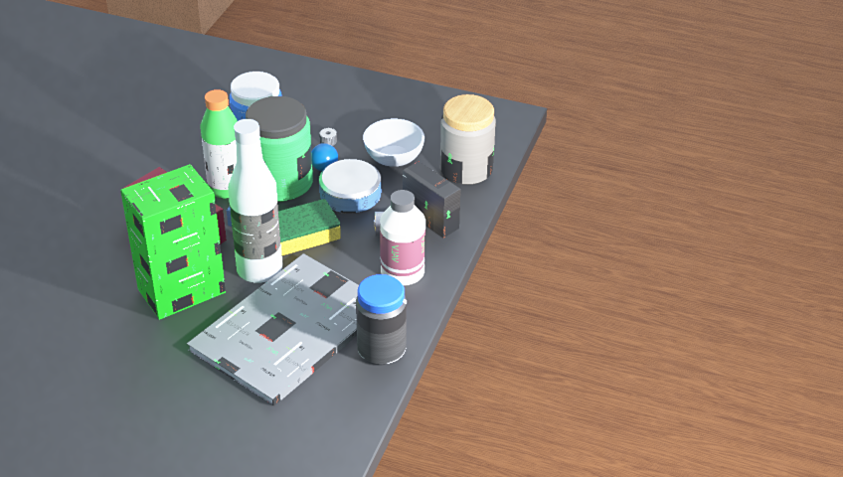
> Looking at this photo, what's the depth of the jar @ column 467, row 139? Report lengths in m. Reply in plain English.
1.90 m.
> How far off is the book @ column 282, row 330 from the can @ column 350, row 186? Report lengths in m. Reply in plain English.
I'd say 0.27 m.
> For this image, determine the depth of the bottle @ column 218, row 142. Report lengths in m. Reply in plain English.
The depth is 1.87 m.
> How far apart are the jar @ column 467, row 139 and the bottle @ column 218, row 142 in real space, point to point? Report lengths in m. Reply in plain English.
Close to 0.34 m.
> Now find how far the surface at column 280, row 227 is from the surface at column 430, row 209. Report lengths in m. Reply in plain English.
It comes to 0.20 m.
> Distance of the can @ column 350, row 186 from the lens? Report lengths in m. Reply in plain English.
Roughly 1.90 m.
